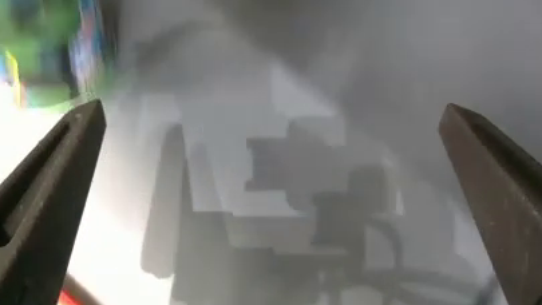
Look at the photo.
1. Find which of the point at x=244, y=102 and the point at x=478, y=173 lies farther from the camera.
The point at x=244, y=102.
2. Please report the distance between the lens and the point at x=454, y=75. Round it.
25 cm.
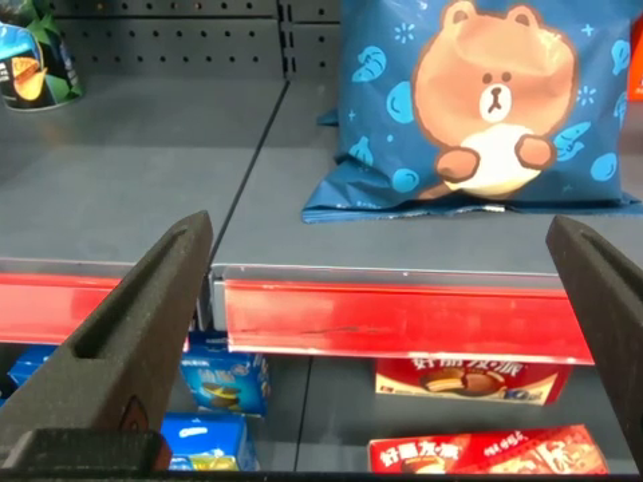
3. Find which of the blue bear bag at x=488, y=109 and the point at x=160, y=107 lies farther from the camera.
The point at x=160, y=107.
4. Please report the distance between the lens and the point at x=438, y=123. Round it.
23 cm.
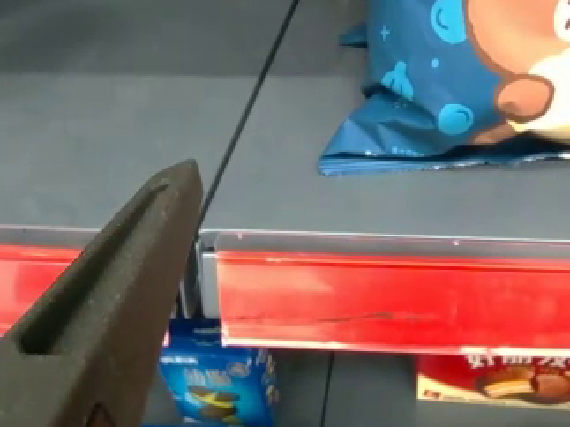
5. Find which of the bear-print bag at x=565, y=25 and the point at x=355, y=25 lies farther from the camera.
The point at x=355, y=25.
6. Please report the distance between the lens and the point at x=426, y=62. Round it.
23 cm.
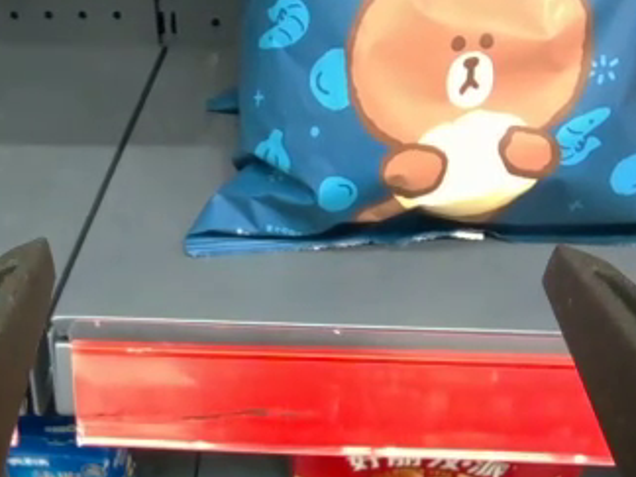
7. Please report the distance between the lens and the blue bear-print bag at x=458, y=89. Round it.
24 cm.
